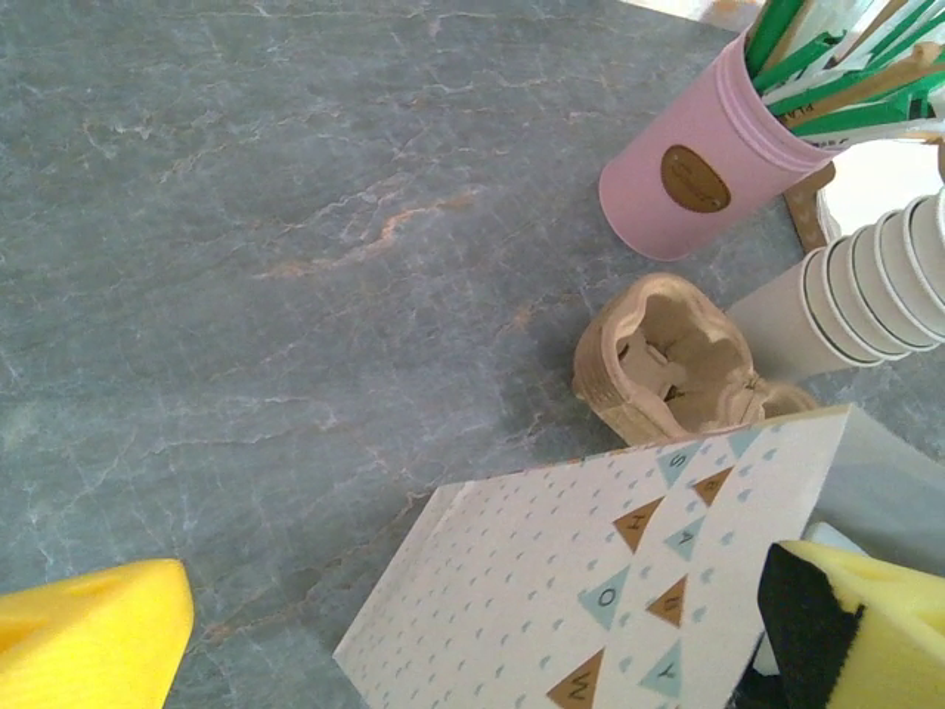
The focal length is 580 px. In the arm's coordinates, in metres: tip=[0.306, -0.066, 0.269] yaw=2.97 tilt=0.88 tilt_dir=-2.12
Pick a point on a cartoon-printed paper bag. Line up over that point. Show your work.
Cartoon-printed paper bag: pixel (513, 609)
Where the gripper would land: (285, 568)
Error right in the picture ~ 0.054 m
Error up in the picture ~ -0.013 m
Picture right, in the arm's axes = (cos(yaw), sin(yaw)) = (cos(2.97), sin(2.97)) = (-0.985, 0.171)
Picture up, in the arm's axes = (-sin(yaw), cos(yaw)) = (-0.171, -0.985)
Move = error right * picture right + error up * picture up = 0.054 * (-0.985, 0.171) + (-0.013) * (-0.171, -0.985) = (-0.051, 0.022) m
Goal = tip + move = (0.306, -0.066) + (-0.051, 0.022) = (0.255, -0.044) m
Length of the move = sqrt((-0.051)**2 + 0.022**2) = 0.056 m
Lined up before moving (within 0.02 m)? 0.056 >= 0.02, so no
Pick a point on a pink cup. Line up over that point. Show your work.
Pink cup: pixel (713, 155)
Where the gripper would land: (285, 568)
Error right in the picture ~ 0.237 m
Error up in the picture ~ 0.258 m
Picture right, in the arm's axes = (cos(yaw), sin(yaw)) = (cos(2.97), sin(2.97)) = (-0.985, 0.171)
Picture up, in the arm's axes = (-sin(yaw), cos(yaw)) = (-0.171, -0.985)
Move = error right * picture right + error up * picture up = 0.237 * (-0.985, 0.171) + 0.258 * (-0.171, -0.985) = (-0.278, -0.214) m
Goal = tip + move = (0.306, -0.066) + (-0.278, -0.214) = (0.028, -0.280) m
Length of the move = sqrt((-0.278)**2 + (-0.214)**2) = 0.351 m
Lined up before moving (within 0.02 m)? 0.351 >= 0.02, so no
